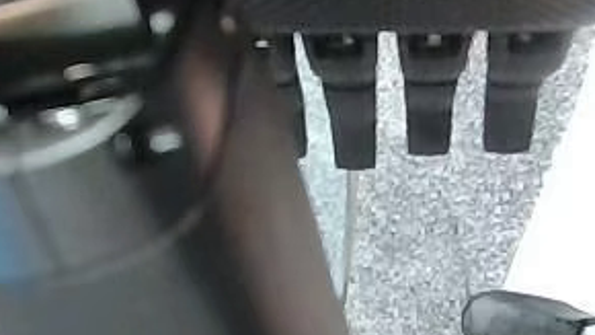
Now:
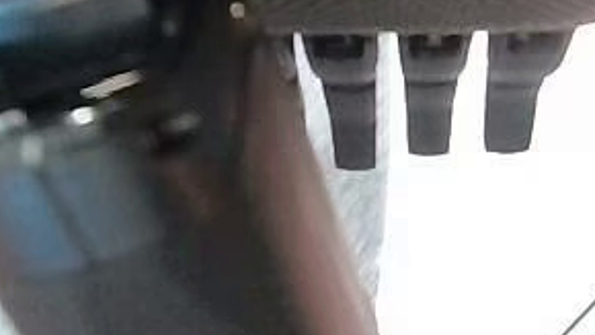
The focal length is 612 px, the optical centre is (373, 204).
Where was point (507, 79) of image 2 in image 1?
on the gripper
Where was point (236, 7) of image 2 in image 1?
on the gripper
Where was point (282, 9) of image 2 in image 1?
on the gripper
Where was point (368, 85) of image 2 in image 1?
on the gripper
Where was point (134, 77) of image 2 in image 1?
on the gripper
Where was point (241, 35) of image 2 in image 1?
on the gripper
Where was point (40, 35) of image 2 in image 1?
on the gripper
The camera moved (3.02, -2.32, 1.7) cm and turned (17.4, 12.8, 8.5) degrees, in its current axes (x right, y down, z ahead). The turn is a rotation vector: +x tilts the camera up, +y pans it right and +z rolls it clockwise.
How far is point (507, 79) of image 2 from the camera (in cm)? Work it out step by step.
Match in image 1: it moves with the camera, so can't triangulate
Estimated depth ≈ 13.5 cm
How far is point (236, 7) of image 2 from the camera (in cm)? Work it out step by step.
Match in image 1: it moves with the camera, so can't triangulate
Estimated depth ≈ 5.8 cm
